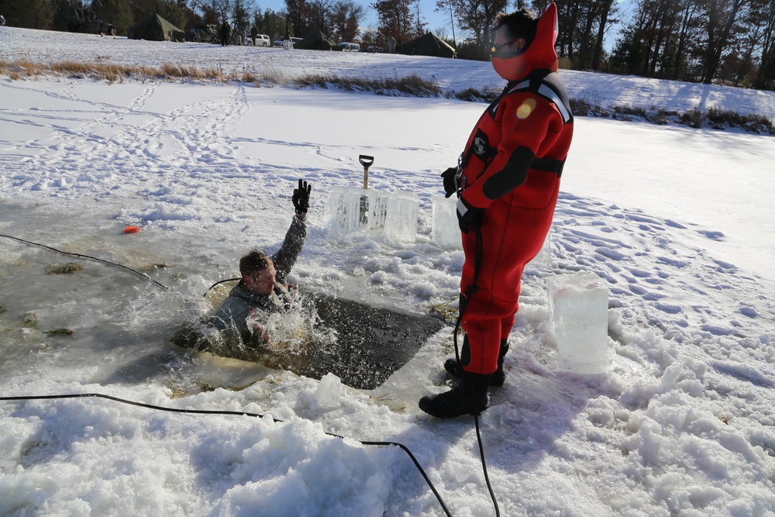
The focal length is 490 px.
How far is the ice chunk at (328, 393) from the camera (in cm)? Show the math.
Edges: (328, 373), (328, 408)
Actual span ≈ 17.0 cm
Span in the image = 408 − 373 = 35 px
Distance = focal length × actual span ÷ span in the image = 490 × 17.0 ÷ 35 = 238.0 cm
